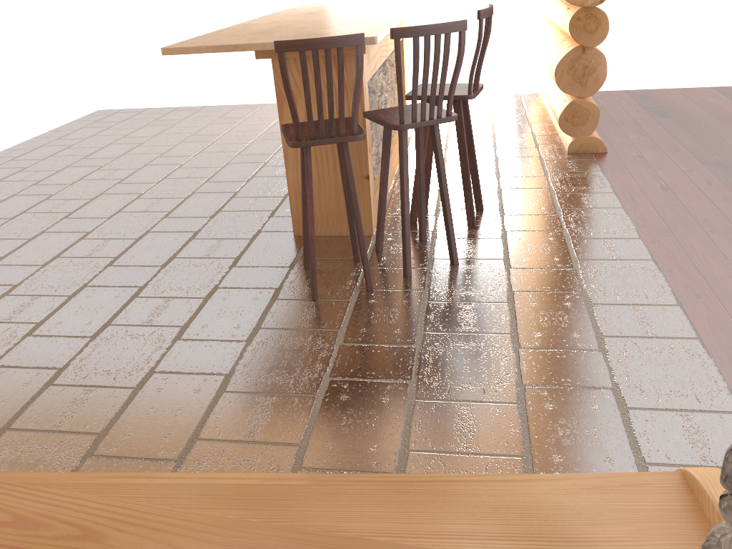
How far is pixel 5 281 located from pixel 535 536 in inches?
138

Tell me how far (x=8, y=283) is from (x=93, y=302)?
0.71 metres

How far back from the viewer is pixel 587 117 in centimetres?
532

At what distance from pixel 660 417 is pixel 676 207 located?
7.49 feet

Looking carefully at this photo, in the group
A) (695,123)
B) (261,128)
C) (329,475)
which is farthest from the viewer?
(261,128)

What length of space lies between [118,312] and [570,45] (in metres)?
4.11

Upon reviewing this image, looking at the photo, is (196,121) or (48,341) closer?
(48,341)

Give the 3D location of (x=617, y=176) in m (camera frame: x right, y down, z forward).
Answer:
(1.92, -0.75, 4.84)

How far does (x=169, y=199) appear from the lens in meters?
5.08

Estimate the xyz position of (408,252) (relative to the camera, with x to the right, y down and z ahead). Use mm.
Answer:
(236, -121, 3523)

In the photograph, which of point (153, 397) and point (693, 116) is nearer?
point (153, 397)

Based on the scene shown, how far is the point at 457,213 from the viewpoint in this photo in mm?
4387

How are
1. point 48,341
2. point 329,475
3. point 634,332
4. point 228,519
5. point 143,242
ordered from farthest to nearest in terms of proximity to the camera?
point 143,242 → point 48,341 → point 634,332 → point 329,475 → point 228,519

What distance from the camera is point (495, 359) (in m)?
2.79

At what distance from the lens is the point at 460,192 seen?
4761mm

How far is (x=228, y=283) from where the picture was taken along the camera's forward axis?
3647mm

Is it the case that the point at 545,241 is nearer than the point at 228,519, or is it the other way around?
the point at 228,519

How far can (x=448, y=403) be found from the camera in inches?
100

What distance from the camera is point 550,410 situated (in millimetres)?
2463

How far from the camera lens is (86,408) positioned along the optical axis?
267 cm

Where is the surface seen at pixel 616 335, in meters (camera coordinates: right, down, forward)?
(1.15, 0.28, 2.90)

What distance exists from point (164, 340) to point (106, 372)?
12.5 inches

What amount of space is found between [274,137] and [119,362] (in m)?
4.13
